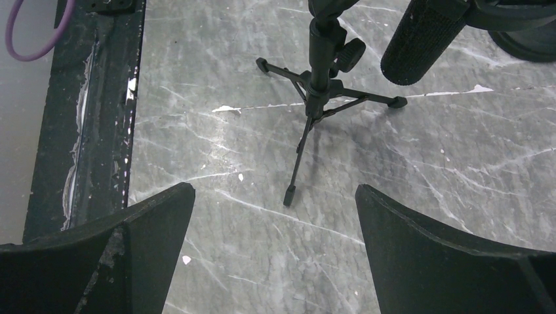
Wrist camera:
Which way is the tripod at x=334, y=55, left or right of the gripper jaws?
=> Right
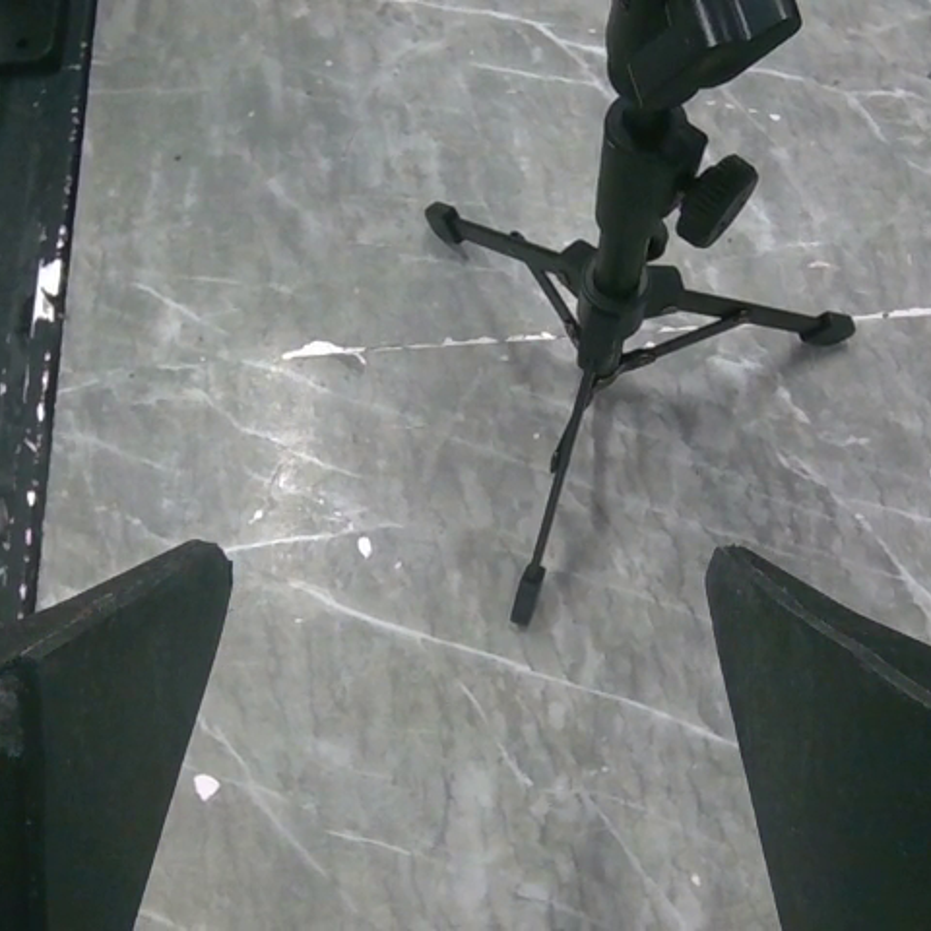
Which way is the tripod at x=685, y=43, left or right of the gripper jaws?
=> Right
